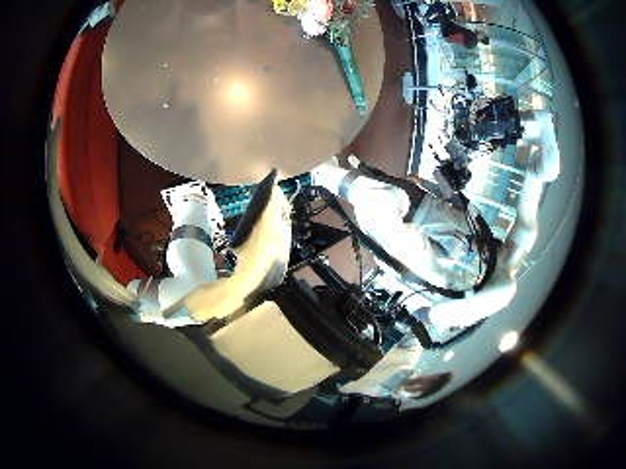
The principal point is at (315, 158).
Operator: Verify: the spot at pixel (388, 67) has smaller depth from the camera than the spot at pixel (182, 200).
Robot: No.
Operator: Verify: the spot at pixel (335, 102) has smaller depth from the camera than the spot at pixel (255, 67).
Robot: No.
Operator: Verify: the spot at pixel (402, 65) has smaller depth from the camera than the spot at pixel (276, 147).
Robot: No.
